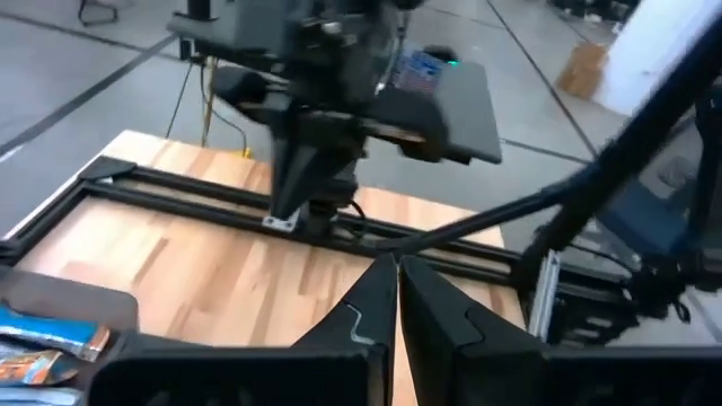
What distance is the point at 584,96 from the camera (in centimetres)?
362.6

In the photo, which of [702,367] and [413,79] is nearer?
[702,367]

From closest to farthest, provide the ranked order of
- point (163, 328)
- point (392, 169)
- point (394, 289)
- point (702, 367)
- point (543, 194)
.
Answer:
point (702, 367) → point (394, 289) → point (163, 328) → point (543, 194) → point (392, 169)

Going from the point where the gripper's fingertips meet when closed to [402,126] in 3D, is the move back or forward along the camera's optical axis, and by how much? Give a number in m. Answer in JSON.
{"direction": "forward", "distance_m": 0.120}

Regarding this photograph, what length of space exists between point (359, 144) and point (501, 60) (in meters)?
4.28

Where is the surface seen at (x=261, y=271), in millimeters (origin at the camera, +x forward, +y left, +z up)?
(541, 152, -96)

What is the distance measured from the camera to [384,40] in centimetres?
26.1

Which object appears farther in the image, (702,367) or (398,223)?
(398,223)

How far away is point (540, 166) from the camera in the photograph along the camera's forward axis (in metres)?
2.58

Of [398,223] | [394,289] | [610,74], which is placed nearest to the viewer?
[394,289]

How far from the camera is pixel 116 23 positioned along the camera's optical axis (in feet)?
9.30

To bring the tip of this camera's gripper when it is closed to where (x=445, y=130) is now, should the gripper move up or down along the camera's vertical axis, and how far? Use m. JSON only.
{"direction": "up", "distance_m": 0.068}

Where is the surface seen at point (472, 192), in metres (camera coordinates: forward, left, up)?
(2.175, -0.643, 0.085)

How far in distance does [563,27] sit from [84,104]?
5466 millimetres

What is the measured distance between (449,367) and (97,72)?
117.06 inches

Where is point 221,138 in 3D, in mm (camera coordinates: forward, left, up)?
(1875, 733, 352)

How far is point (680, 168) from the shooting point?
170.8 cm

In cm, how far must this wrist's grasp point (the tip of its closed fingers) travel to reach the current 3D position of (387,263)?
1.2

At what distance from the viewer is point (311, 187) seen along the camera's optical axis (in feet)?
0.86

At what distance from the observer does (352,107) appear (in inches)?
9.62

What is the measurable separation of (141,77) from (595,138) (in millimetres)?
3501

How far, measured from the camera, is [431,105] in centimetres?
21.8

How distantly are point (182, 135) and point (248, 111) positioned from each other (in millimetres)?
2029

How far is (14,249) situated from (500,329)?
60.5cm

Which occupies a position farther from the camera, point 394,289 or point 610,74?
point 610,74

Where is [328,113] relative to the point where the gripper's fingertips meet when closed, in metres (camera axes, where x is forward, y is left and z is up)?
(0.141, 0.034, 0.083)

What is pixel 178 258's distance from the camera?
1.720 feet
